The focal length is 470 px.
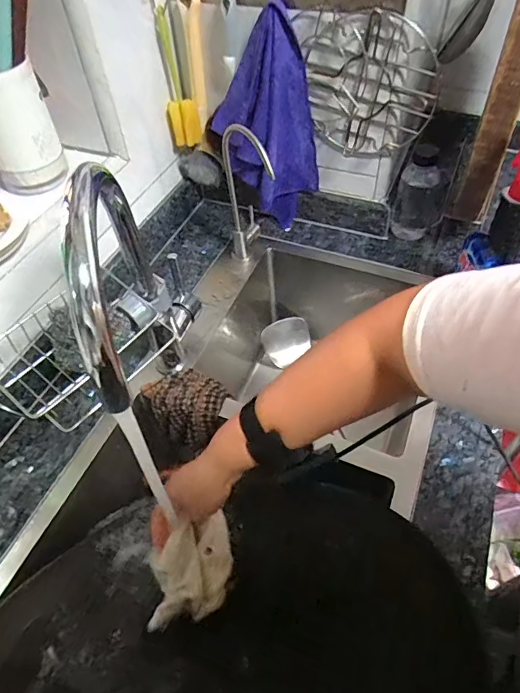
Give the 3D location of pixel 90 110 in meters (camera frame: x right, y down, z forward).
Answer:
(-0.246, -0.343, 0.666)

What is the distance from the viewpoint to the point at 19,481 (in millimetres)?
589

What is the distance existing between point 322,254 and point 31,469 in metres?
0.56

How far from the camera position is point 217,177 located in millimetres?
857

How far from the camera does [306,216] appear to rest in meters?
0.86

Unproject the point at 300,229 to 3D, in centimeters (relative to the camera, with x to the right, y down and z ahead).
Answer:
(7.7, -22.1, 87.2)

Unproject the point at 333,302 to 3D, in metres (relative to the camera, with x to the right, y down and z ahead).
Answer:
(0.175, -0.105, 1.103)

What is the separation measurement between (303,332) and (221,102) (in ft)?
1.43

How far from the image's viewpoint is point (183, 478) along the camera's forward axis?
48.4 cm

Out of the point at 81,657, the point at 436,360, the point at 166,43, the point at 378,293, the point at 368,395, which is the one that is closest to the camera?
the point at 436,360

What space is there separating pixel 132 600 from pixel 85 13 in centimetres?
71.9

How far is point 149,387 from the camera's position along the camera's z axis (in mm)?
665

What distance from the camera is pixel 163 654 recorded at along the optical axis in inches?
20.82

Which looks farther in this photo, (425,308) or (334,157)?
(334,157)

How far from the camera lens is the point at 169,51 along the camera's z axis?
0.74 m

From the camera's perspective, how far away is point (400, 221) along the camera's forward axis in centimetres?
84.5

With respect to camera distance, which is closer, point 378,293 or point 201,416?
point 201,416

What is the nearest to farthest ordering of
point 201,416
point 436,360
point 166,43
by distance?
point 436,360 < point 201,416 < point 166,43

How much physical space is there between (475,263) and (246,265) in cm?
37.7

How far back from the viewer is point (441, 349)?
29.4 cm

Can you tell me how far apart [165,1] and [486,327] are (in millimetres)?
723

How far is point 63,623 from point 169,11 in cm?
84.9

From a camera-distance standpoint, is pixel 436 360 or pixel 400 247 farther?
pixel 400 247
